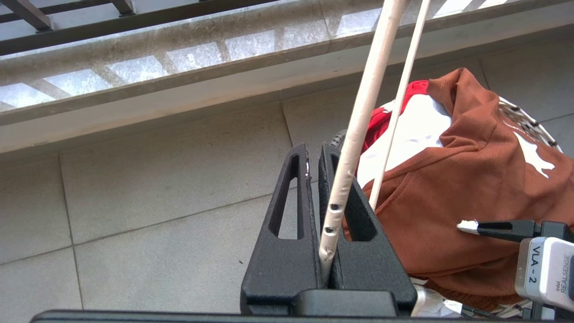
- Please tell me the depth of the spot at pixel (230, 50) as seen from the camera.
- around 52.5cm
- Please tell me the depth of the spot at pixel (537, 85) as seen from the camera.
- around 84.3cm
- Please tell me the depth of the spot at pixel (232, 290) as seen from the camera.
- around 72.7cm
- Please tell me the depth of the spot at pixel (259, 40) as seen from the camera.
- around 53.0cm
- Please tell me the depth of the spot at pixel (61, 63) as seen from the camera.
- around 50.5cm
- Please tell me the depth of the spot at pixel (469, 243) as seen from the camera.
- around 32.4cm
